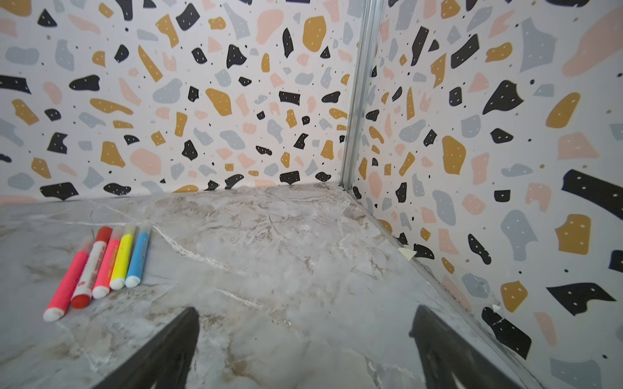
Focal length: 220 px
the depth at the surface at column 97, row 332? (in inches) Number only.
9.1
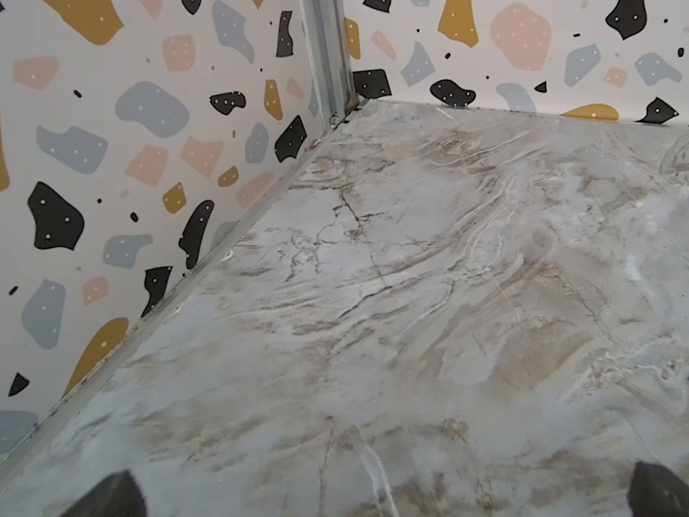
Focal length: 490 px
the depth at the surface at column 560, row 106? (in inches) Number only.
18.4
